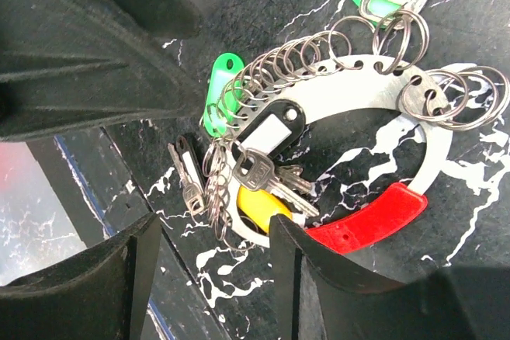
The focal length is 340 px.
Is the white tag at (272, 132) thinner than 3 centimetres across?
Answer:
yes
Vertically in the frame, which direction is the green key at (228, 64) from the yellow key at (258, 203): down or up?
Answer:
up
